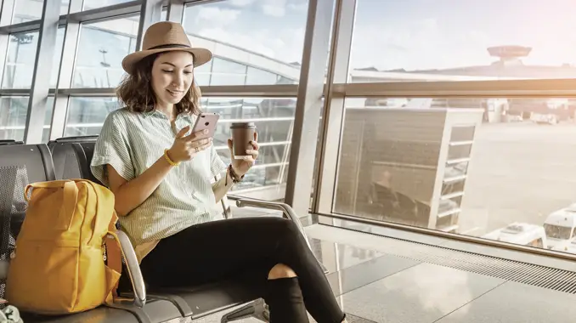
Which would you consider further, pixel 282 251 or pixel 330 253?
pixel 330 253

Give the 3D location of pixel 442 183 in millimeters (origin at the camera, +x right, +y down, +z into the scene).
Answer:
(1218, 171, 4215)

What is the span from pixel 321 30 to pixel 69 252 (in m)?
3.50

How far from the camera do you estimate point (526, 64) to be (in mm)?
3809

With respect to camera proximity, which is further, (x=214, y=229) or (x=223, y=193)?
(x=223, y=193)

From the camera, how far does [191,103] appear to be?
77.1 inches

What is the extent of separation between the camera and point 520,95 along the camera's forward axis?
3605 mm

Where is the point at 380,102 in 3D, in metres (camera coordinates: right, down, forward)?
(0.76, -0.49, 4.42)

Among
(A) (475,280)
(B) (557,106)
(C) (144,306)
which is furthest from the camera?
(B) (557,106)

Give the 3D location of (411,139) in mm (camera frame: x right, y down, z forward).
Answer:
(1011, -177, 4367)

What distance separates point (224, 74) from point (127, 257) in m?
4.35

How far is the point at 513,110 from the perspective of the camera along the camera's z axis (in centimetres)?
389

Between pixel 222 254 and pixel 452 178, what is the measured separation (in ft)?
9.69

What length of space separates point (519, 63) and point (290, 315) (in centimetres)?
306

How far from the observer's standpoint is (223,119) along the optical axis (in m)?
5.49

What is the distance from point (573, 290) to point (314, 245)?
1566 mm

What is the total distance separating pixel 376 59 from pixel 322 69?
47 cm

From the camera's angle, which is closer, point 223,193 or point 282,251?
point 282,251

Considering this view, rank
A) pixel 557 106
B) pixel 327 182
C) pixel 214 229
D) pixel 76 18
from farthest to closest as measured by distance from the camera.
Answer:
pixel 76 18, pixel 327 182, pixel 557 106, pixel 214 229

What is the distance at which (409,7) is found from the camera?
437 centimetres

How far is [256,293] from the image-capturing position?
163cm

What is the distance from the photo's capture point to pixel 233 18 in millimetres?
5621

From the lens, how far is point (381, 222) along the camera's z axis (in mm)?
4387
